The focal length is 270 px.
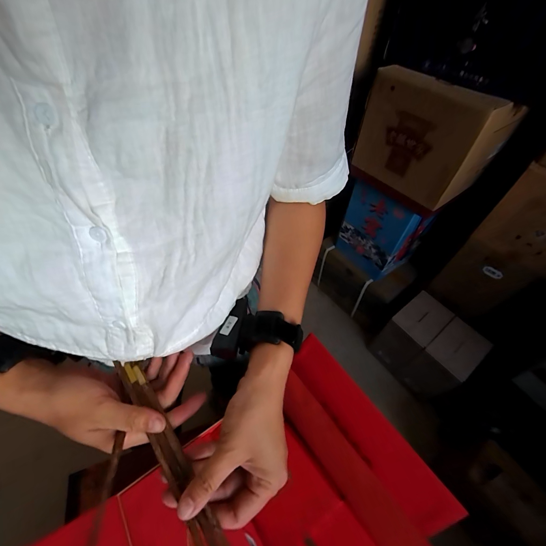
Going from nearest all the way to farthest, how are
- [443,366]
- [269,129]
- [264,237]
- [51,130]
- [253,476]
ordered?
[51,130]
[269,129]
[253,476]
[264,237]
[443,366]

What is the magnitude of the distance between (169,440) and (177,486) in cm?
3.7

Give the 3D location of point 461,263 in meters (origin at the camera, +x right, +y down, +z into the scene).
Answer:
(0.766, -0.037, 1.117)

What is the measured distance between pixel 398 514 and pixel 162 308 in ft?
1.186

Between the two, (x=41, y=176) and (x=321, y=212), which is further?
(x=321, y=212)

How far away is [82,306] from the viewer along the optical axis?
20.8cm

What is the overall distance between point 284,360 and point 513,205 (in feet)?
3.154

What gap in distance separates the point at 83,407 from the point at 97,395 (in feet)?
0.045

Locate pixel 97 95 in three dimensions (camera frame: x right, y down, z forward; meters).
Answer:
(-0.095, -0.096, 0.149)

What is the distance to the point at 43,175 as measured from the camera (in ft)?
0.529

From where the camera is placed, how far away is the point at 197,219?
198 millimetres

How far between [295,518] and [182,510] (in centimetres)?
27.3

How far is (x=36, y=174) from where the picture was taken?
0.160 m

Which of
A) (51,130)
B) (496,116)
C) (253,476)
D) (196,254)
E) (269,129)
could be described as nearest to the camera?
(51,130)

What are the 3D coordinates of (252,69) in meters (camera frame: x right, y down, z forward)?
(-0.012, -0.117, 0.159)

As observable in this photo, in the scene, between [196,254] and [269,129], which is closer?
[269,129]

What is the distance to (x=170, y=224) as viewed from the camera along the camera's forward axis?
0.199 meters

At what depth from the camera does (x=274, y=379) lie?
0.871ft

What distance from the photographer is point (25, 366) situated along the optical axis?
0.859ft

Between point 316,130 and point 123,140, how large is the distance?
0.170 metres

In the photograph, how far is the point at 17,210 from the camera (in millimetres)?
168

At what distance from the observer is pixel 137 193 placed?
0.606 feet
